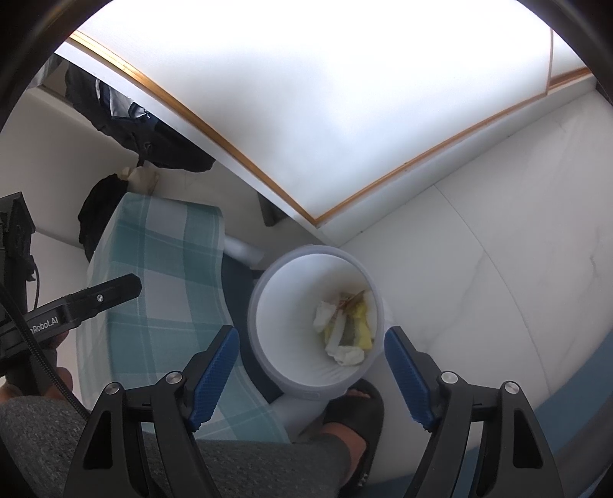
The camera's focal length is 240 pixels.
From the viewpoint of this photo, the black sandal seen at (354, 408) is 38.2 centimetres away.
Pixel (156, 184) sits 136.4 centimetres from the camera.
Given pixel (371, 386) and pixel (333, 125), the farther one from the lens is pixel (371, 386).
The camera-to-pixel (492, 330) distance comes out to 35.9 centimetres.
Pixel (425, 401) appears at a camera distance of 6.3 centimetres.
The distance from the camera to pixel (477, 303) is 38.8 centimetres.
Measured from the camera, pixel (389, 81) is 23.0 centimetres away.
